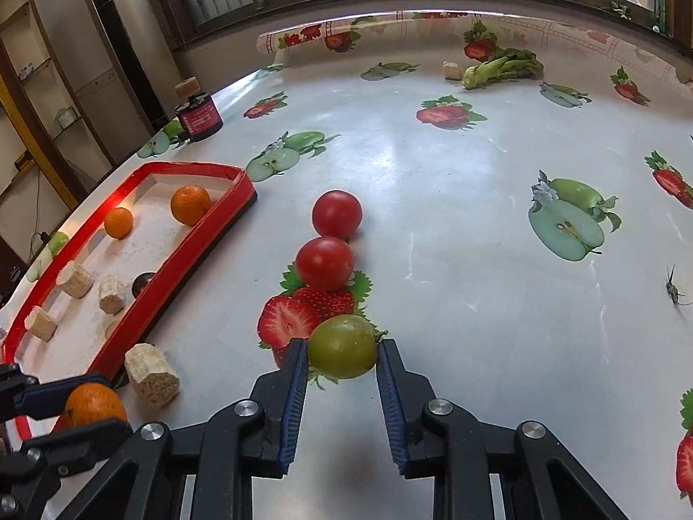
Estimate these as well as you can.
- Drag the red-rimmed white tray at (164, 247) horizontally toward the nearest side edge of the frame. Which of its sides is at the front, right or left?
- Left.
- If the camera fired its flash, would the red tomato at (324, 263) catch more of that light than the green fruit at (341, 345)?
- No.
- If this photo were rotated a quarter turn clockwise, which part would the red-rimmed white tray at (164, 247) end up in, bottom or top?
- Top.
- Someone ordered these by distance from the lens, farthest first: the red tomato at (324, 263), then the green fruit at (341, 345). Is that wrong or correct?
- Correct.
